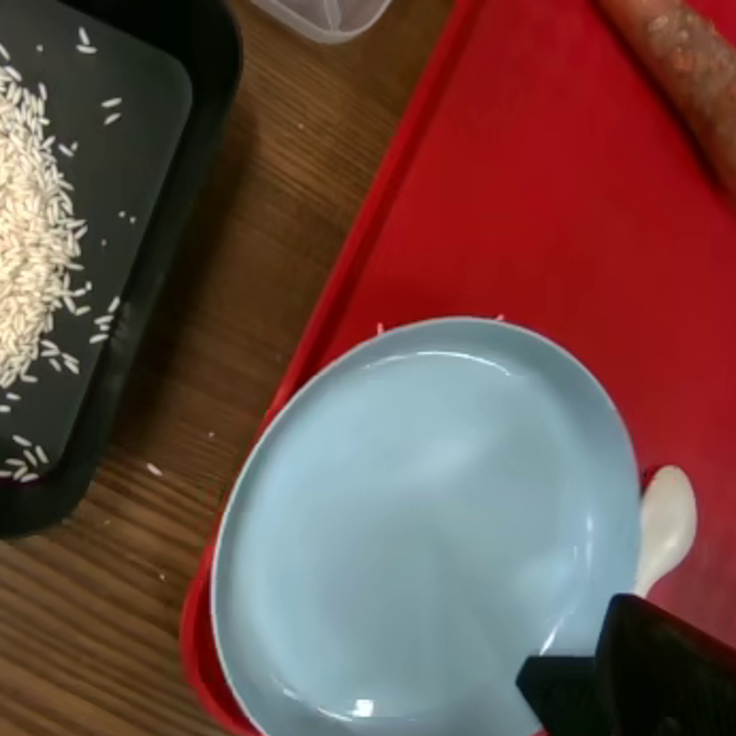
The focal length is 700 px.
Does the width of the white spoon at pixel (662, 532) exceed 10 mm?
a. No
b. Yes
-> b. Yes
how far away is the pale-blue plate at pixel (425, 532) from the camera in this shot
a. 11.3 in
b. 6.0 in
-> a. 11.3 in
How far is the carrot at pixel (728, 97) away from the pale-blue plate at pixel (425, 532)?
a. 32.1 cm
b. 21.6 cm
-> b. 21.6 cm
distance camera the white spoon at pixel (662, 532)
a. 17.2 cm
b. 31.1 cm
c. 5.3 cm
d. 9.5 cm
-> b. 31.1 cm
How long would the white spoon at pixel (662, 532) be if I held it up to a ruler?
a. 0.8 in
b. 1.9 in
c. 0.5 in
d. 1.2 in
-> b. 1.9 in
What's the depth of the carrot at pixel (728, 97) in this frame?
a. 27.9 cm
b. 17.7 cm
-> a. 27.9 cm
